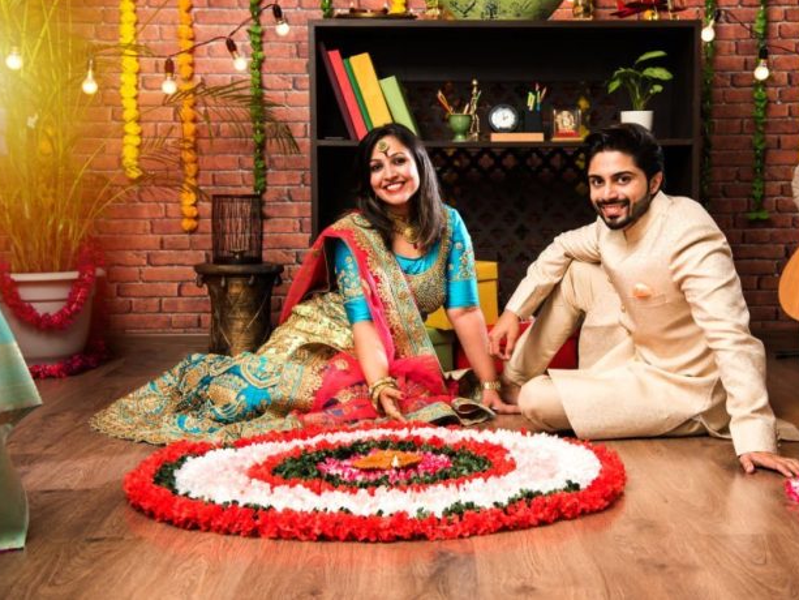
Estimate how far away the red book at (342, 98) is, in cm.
454.7
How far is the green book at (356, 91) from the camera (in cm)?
456.2
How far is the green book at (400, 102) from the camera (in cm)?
459.0
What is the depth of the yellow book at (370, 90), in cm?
456.2
